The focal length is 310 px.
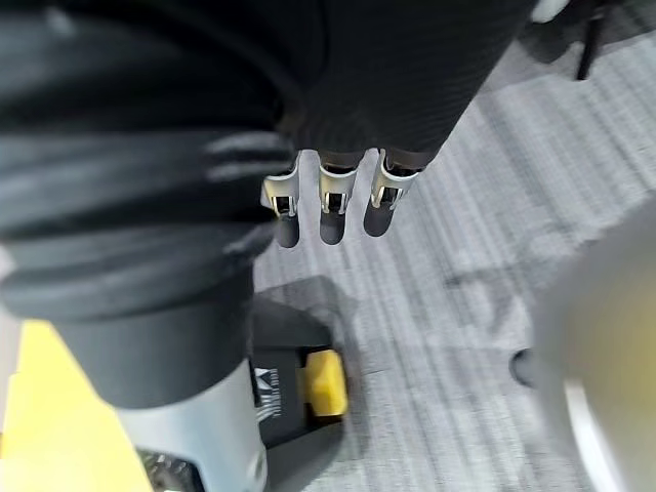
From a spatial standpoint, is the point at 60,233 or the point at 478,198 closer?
the point at 60,233

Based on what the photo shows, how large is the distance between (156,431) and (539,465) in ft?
2.025

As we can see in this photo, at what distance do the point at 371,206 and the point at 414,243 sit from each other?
1.622 ft

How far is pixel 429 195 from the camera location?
63.1 centimetres

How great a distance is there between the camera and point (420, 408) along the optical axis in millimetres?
550

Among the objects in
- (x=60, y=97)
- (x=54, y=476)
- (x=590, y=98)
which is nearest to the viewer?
(x=60, y=97)

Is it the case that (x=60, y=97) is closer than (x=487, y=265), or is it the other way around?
(x=60, y=97)

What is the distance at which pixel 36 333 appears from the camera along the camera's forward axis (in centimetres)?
38.4

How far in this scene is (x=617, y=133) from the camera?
49.8 cm

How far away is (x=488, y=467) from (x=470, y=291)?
0.931ft

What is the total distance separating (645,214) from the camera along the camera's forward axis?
13.5cm

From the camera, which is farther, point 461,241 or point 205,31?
point 461,241

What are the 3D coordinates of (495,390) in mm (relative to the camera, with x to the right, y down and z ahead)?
(292, 217, 508)

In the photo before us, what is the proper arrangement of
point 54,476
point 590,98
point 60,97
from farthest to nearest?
point 590,98
point 54,476
point 60,97

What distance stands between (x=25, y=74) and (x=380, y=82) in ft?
0.176

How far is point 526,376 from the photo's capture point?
1.617ft

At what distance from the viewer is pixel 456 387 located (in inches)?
21.01

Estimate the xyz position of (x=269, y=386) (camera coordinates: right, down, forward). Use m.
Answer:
(-0.068, 0.174, 0.419)

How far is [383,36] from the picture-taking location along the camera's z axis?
1.93 inches

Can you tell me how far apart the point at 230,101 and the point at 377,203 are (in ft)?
0.371

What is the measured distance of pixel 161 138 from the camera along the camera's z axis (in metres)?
0.040

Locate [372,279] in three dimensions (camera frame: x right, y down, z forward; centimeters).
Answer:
(11.2, 4.3, 64.8)
